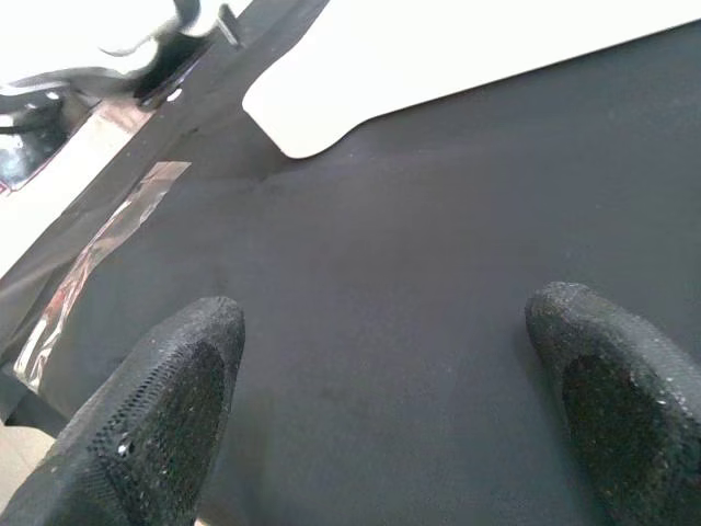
(1) Which is more close to camera, the spot at pixel (44,338) or the spot at pixel (686,402)?
Solution: the spot at pixel (686,402)
(2) Which is more close to camera, the spot at pixel (264,486) or the spot at pixel (122,192)?
Solution: the spot at pixel (264,486)
(3) Which is more close to camera, the spot at pixel (321,294) or the spot at pixel (688,192)?
Solution: the spot at pixel (688,192)
(4) Let me know the depth of the spot at pixel (606,88).
Solution: 15.3 cm
(5) Please estimate how far the spot at pixel (321,294) lies from the spot at pixel (686,402).
Solution: 13.1 cm
